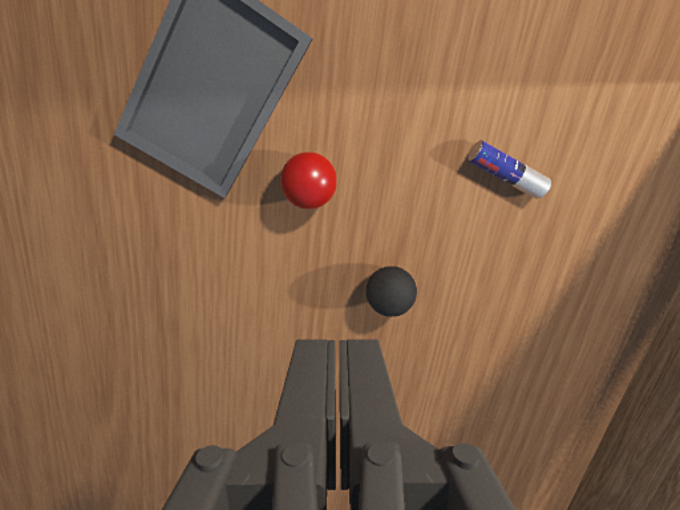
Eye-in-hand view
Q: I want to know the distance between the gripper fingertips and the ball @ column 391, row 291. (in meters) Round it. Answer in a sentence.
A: From the fingertips, the distance to the ball @ column 391, row 291 comes to 0.22 m.
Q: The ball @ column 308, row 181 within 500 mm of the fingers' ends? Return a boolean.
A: True
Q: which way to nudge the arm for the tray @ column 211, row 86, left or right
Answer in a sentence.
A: Relative to the gripper, the tray @ column 211, row 86 is on the left.
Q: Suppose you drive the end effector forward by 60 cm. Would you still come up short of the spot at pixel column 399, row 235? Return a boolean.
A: False
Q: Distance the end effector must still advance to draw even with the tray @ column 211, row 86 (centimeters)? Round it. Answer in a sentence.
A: Ignoring sideways offset, the tray @ column 211, row 86 is ahead of the fingertips along the gripper's pointing direction by 24 cm.
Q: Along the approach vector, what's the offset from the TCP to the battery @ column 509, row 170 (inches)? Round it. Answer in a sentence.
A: To be level with the battery @ column 509, row 170, the gripper must still advance 9 in.
